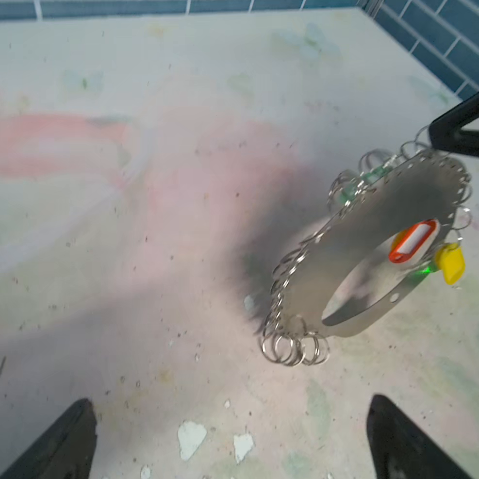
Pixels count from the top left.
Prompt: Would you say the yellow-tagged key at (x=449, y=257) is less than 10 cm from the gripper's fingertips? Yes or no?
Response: No

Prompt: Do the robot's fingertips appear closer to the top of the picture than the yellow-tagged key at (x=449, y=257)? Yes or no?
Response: No

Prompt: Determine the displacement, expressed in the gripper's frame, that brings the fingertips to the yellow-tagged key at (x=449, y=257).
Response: Right by 16.6 cm, down by 4.1 cm and forward by 14.1 cm

